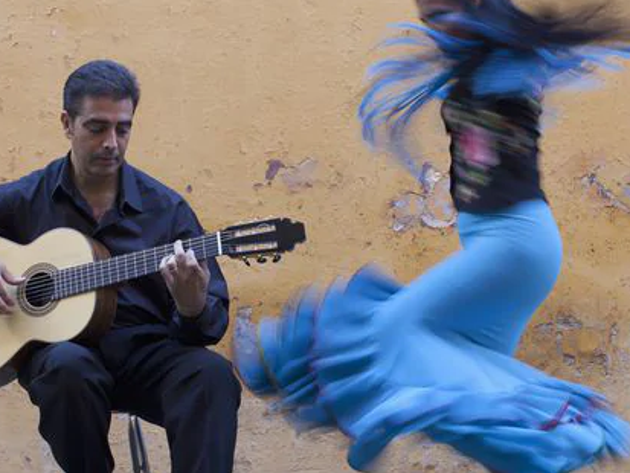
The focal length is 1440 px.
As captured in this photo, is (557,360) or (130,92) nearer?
(130,92)

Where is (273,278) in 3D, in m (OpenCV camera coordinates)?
(-0.16, 0.16, 5.66)

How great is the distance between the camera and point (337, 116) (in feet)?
18.7

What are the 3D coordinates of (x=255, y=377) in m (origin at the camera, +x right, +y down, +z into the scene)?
(-0.17, 0.40, 4.06)

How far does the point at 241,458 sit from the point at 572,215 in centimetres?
161

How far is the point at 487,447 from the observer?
3636 millimetres

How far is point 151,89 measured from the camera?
225 inches

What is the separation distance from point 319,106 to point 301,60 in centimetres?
20

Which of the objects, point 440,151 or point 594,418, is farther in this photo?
point 440,151

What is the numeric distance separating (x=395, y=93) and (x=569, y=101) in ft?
5.51

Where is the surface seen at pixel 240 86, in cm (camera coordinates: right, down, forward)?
(-30, -59, 572)

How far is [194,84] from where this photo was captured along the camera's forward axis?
18.8 feet

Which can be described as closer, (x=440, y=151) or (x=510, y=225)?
(x=510, y=225)

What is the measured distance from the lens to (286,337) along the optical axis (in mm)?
3991

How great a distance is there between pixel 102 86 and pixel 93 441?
3.27 feet

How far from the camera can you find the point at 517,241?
387 centimetres

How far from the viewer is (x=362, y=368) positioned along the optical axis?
3797 millimetres

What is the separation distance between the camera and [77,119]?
415 cm

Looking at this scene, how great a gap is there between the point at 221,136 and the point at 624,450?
7.91 ft

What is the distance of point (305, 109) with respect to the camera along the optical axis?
5702 mm

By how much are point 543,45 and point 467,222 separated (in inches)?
20.6
